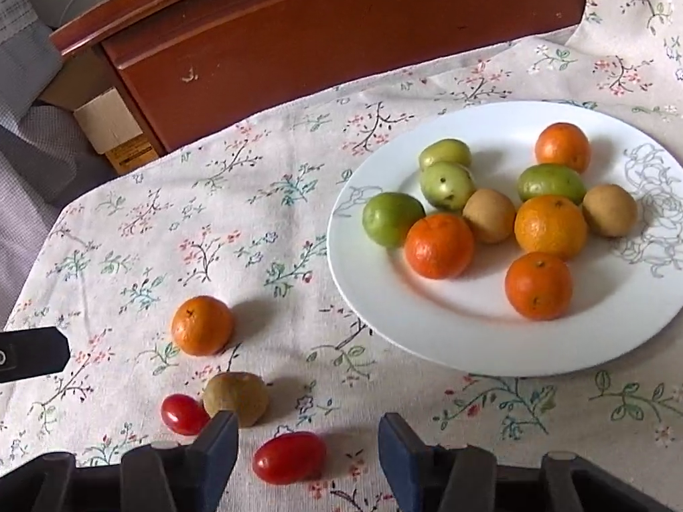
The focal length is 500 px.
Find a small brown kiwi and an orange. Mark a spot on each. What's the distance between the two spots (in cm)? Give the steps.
Small brown kiwi: at (228, 392), depth ~ 21.8 cm
Orange: at (440, 244), depth ~ 22.1 cm
Offset across the image ~ 11.6 cm
Depth offset = 22.1 - 21.8 = 0.3 cm
Straight-line distance = sqrt(offset across the image**2 + depth offset**2) = sqrt(11.6**2 + 0.3**2) = 11.6 cm
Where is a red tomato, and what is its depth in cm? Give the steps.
Position in the image: (287, 458)
Edge pixels: (253, 465), (326, 451)
Apparent size = sqrt((326 - 253)**2 + (465 - 451)**2) = 74 px
Actual size ~ 3.0 cm
Depth = focal length * actual size / apparent size = 500 * 3.0 / 74 = 20.3 cm
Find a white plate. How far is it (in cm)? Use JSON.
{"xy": [630, 286], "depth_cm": 18.8}
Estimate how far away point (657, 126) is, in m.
0.240
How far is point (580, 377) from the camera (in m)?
0.181
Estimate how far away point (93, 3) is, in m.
0.682
